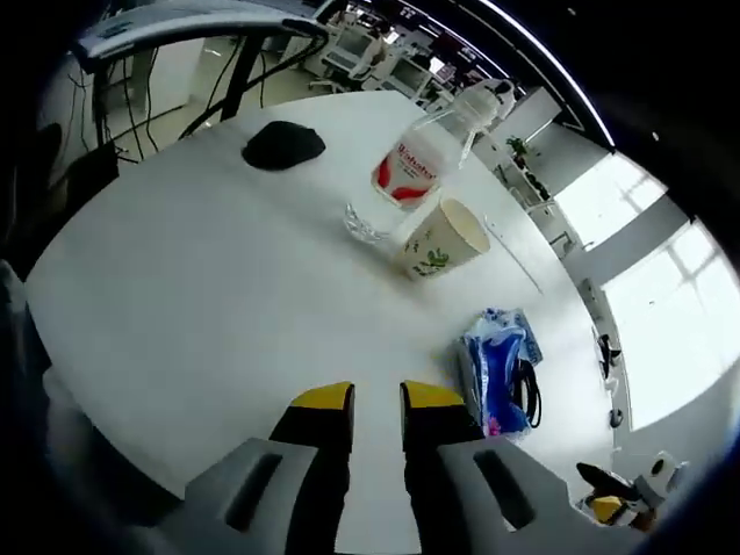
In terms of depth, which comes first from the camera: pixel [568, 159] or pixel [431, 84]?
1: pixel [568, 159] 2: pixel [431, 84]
2

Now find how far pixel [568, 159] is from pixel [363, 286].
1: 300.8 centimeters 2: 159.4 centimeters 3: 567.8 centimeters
3

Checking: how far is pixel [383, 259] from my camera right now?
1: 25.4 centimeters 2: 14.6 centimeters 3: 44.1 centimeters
1

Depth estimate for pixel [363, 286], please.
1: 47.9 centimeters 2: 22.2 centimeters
2

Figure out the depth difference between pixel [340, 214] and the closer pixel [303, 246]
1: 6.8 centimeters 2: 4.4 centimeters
2

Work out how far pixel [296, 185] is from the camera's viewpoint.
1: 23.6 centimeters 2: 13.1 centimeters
1

